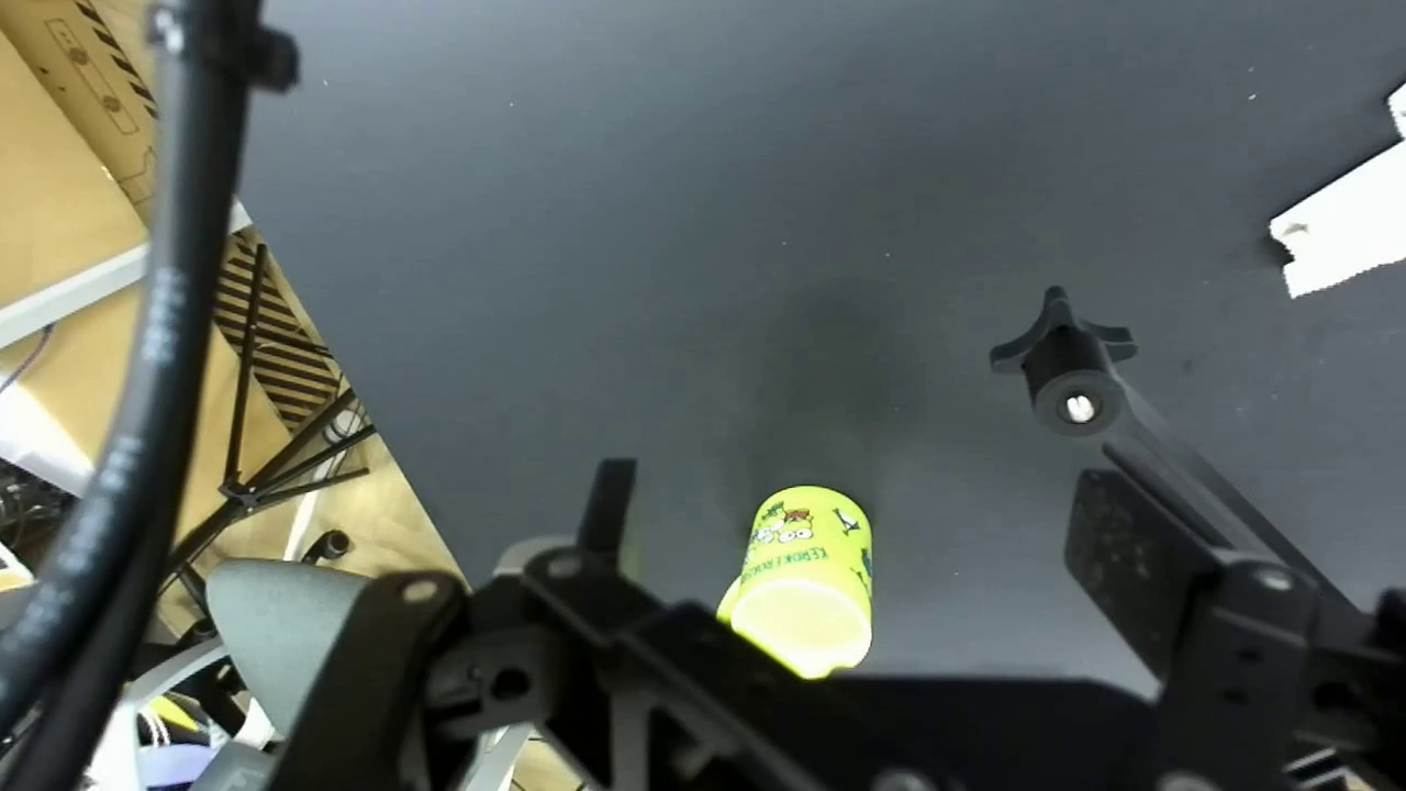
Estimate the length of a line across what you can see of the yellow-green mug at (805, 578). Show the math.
True span: about 8.6 cm
Endpoints: (746, 555), (870, 604)
Span in pixels = sqrt((870 - 746)^2 + (604 - 555)^2) = 133 px
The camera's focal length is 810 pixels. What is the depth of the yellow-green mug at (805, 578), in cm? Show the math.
Depth = focal length * true span / span in pixels = 810 * 8.6 / 133 = 52.4 cm
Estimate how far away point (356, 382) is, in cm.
60.7
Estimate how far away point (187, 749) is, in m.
1.581
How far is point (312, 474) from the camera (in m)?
1.519
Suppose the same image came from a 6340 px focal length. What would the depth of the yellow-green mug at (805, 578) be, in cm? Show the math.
Depth = focal length * true span / span in pixels = 6340 * 8.6 / 133 = 410.0 cm
